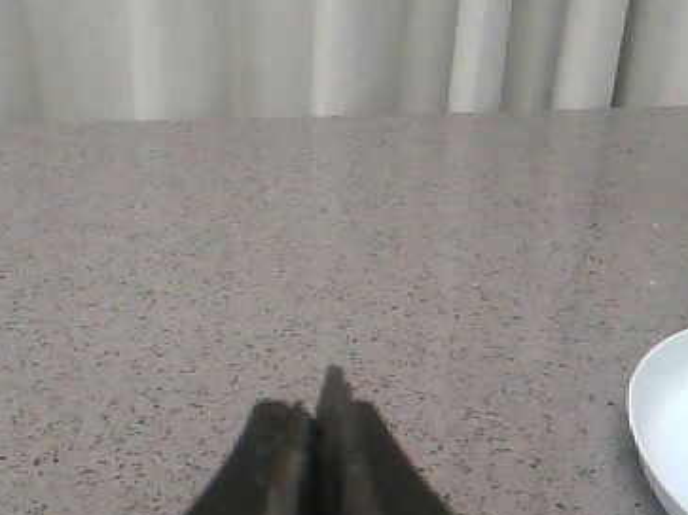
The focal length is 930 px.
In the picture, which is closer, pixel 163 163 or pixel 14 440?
pixel 14 440

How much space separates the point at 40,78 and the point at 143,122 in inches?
3.19

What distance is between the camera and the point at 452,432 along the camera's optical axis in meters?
0.382

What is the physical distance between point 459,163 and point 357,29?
13.3cm

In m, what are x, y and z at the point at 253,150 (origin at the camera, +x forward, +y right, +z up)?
(0.639, -0.063, 0.074)

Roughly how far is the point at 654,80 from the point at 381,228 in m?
0.335

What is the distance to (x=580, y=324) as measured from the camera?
0.456 meters

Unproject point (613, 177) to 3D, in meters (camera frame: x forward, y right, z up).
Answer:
(0.617, 0.176, 0.053)

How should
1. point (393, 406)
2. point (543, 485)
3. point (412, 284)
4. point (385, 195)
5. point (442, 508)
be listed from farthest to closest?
point (385, 195), point (412, 284), point (393, 406), point (543, 485), point (442, 508)

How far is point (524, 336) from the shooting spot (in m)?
0.446

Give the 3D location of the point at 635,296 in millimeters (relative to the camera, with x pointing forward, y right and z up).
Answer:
(481, 149, -20)

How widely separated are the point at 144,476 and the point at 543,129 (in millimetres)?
442

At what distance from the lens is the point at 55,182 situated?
582 mm

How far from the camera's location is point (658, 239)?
21.25 inches

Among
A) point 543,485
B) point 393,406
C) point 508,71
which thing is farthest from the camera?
point 508,71

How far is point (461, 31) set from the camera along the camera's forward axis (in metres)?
0.698

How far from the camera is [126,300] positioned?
0.462 metres

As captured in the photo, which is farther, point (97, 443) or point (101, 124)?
point (101, 124)

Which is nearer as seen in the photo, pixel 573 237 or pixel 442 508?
pixel 442 508

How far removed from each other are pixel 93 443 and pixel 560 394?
19.8 cm

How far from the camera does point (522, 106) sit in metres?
0.732

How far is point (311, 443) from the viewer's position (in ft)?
0.367

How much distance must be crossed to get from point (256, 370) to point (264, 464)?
32.1 centimetres
